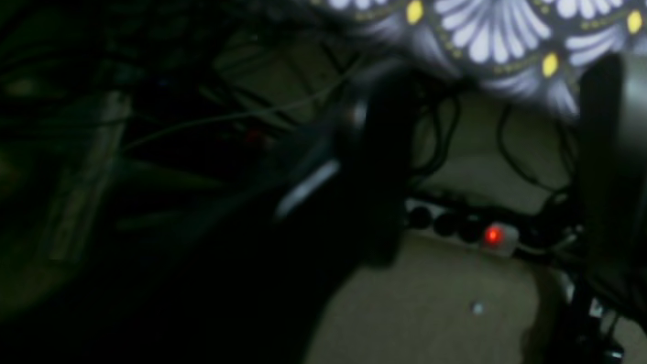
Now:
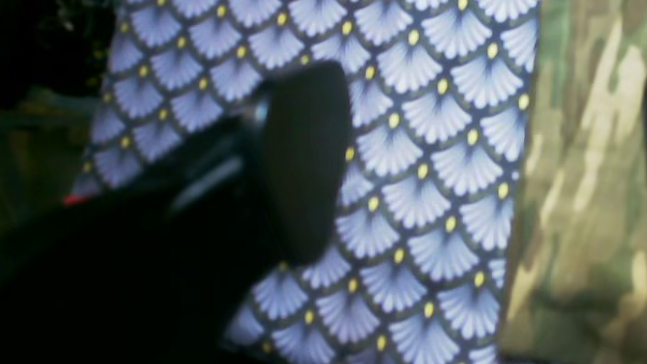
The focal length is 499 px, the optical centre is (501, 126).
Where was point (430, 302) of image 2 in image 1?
out of view
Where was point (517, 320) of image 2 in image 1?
out of view
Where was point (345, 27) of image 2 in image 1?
out of view
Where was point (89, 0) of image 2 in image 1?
out of view
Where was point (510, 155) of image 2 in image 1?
out of view
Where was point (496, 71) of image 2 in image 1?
out of view
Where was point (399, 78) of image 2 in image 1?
out of view
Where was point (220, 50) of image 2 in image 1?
out of view
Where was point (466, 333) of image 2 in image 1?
out of view
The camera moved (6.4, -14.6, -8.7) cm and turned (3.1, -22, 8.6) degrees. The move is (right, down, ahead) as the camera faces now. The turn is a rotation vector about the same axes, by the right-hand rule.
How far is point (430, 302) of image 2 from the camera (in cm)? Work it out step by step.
Same point in image 1: out of view, so can't triangulate
Depth ~ 22.5 cm
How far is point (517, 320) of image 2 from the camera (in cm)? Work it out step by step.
Same point in image 1: out of view, so can't triangulate
Depth ~ 19.2 cm
